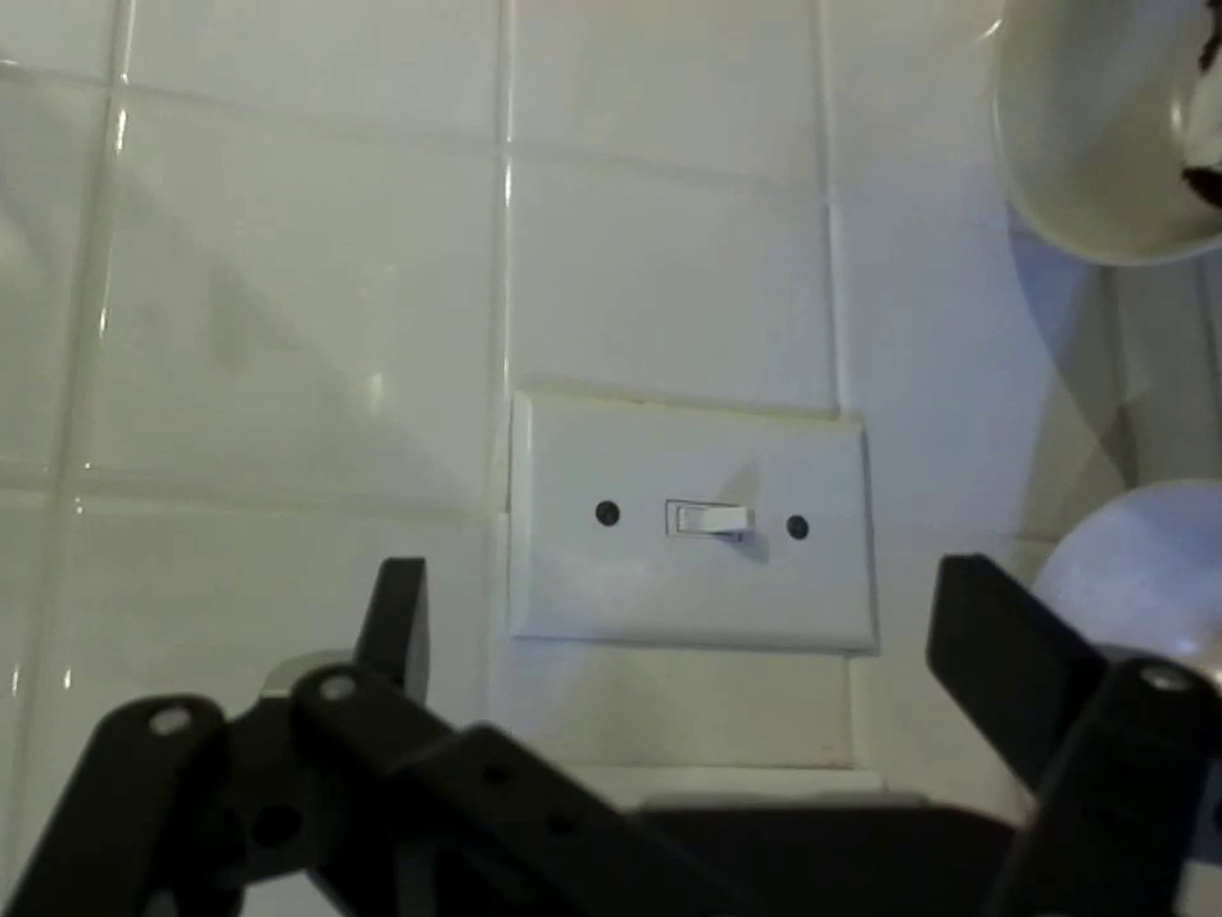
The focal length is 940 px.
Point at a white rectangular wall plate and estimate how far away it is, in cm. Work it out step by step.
Location: (566, 583)
Opposite edges: (689, 644), (700, 409)
Apparent size = sqrt((700 - 689)**2 + (644 - 409)**2) = 235 px
Physical size ~ 6.9 cm
Distance = focal length * physical size / apparent size = 940 * 6.9 / 235 = 27.6 cm
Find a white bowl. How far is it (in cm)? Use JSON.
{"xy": [1060, 193], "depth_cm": 29.5}
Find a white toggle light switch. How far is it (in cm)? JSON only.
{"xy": [711, 520], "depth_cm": 27.3}
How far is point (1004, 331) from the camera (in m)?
0.32
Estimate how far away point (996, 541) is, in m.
0.30
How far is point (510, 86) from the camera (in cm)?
29.5
